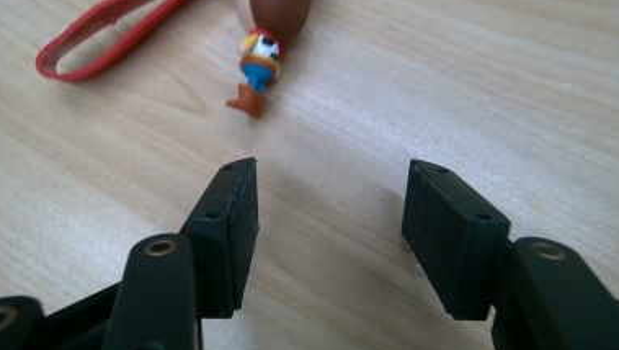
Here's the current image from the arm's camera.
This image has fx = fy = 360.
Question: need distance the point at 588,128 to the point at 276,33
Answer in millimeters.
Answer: 107 mm.

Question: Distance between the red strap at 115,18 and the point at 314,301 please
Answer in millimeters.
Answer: 120 mm.

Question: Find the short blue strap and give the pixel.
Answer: I don't see a short blue strap.

